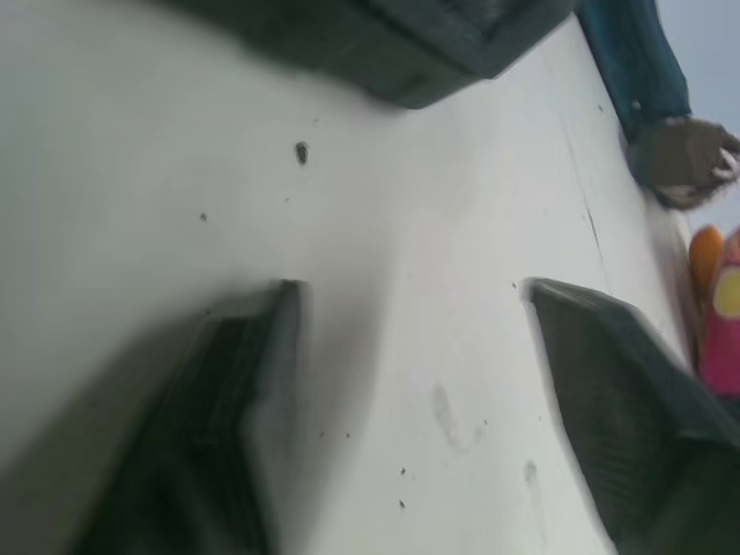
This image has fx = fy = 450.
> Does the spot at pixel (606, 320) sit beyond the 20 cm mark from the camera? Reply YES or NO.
NO.
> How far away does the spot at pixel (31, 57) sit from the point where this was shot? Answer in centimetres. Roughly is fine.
7 cm.
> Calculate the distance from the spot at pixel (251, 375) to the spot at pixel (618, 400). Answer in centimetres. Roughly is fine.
5 cm.
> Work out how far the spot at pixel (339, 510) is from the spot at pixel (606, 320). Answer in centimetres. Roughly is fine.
6 cm.
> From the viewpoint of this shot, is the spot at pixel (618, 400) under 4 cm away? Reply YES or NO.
NO.
